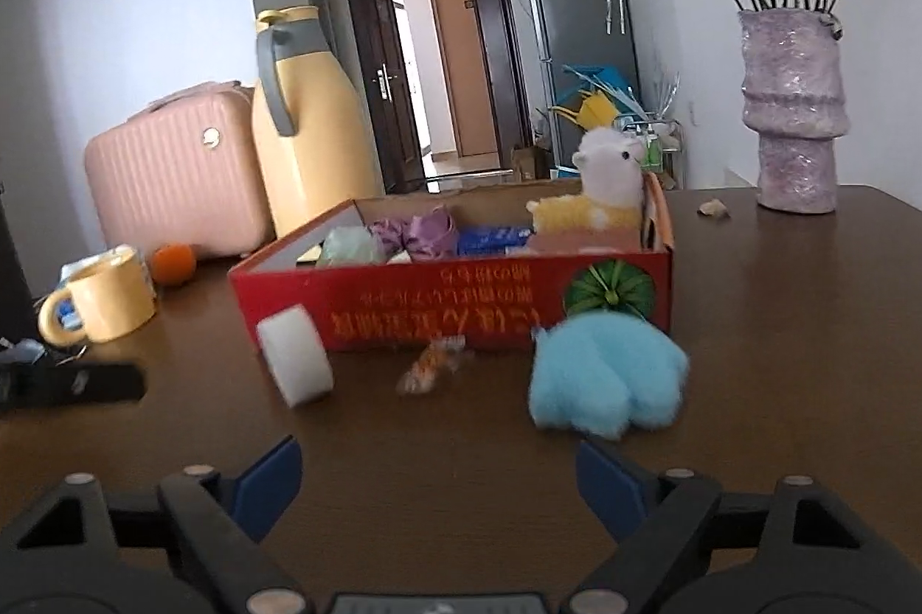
If the white foam roll were pushed toward the right edge of the photo, would it get horizontally farther from the yellow ceramic mug?
Yes.

To slide the tall yellow thermos jug horizontally in the image until it touches the yellow ceramic mug, which way does the tall yellow thermos jug move, right or left?
Left.

Suppose the white foam roll gets packed so it sits right over the light blue plush paw. In the photo, does the white foam roll move left or right?
Right.

Would the light blue plush paw have to move leftward in the image to sit directly above or below the tall yellow thermos jug?
Yes.

Should the camera swing left or right to carry the pink ribbed hard-shell case at pixel 173,179 away from the centre of the view?
Right.

